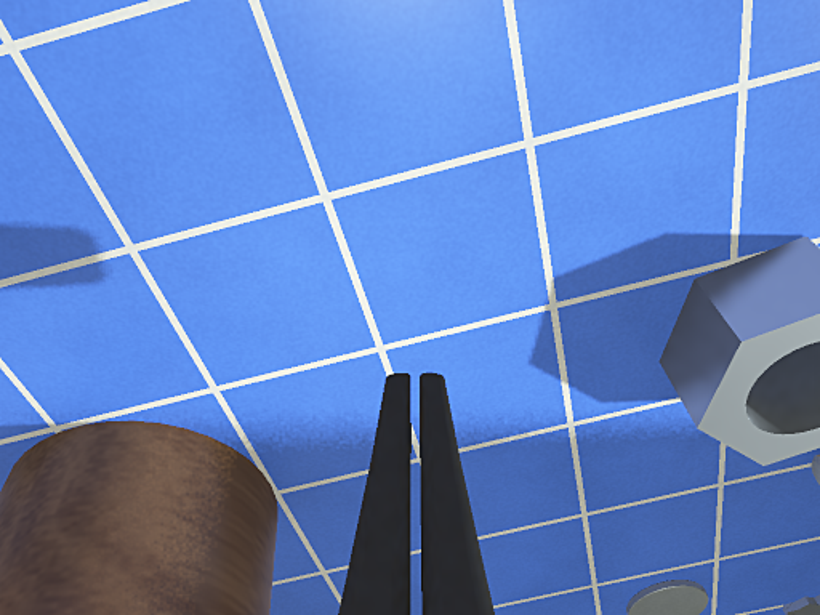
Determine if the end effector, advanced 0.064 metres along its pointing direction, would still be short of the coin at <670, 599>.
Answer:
No
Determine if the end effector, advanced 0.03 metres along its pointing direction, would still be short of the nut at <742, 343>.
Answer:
No
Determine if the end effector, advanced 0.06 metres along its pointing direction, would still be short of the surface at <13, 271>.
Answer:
No
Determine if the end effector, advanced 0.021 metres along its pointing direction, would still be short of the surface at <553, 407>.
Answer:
Yes
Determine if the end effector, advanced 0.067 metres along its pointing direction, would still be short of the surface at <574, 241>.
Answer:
No
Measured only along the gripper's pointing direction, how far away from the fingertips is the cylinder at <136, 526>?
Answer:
0.005 metres
